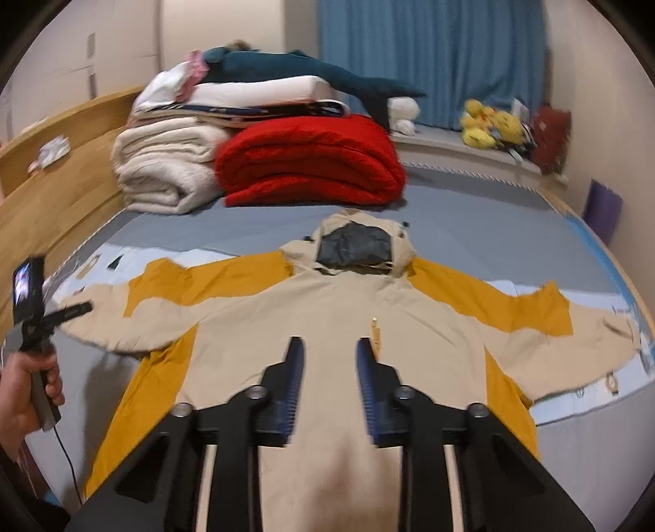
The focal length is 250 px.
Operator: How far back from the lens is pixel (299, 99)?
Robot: Pixel (299, 99) sits about 61.6 cm away.
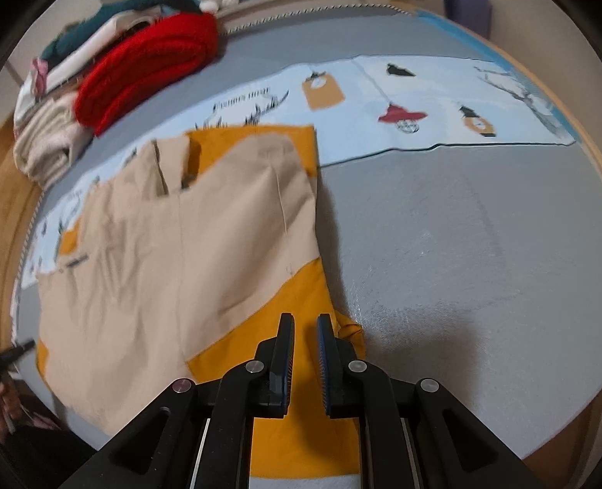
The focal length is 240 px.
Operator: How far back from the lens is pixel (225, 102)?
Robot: Pixel (225, 102) sits about 41.6 cm away.
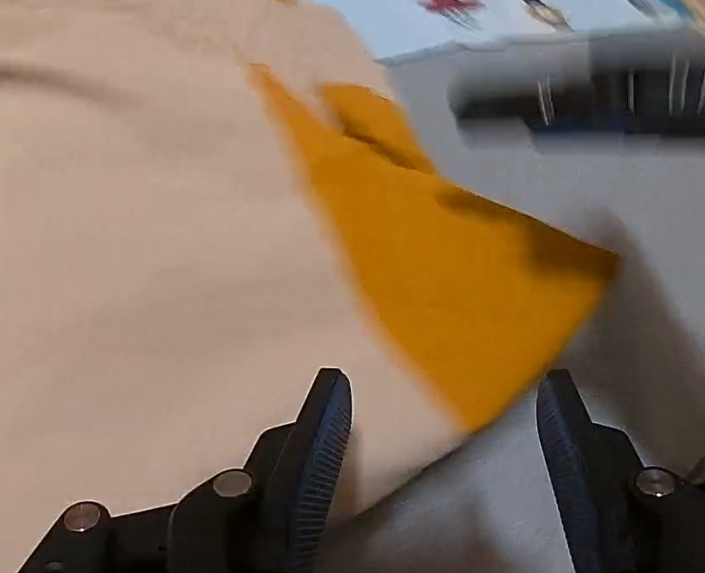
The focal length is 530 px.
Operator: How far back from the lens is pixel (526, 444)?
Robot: Pixel (526, 444) sits about 26.6 cm away.
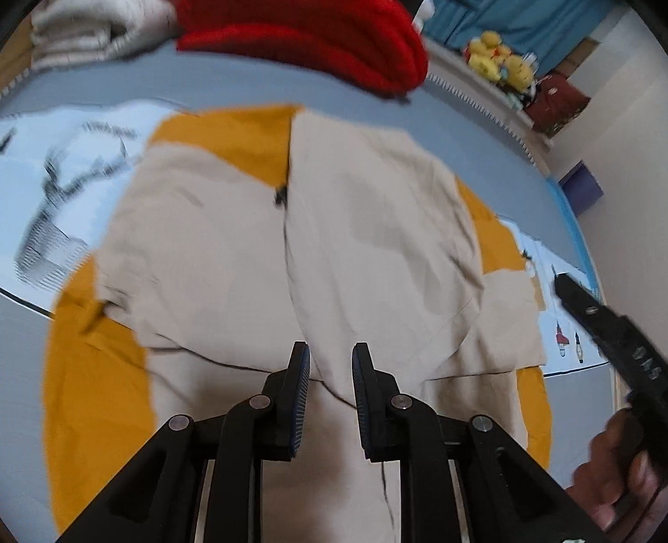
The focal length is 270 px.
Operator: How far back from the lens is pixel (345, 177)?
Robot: Pixel (345, 177) sits about 28.5 cm away.
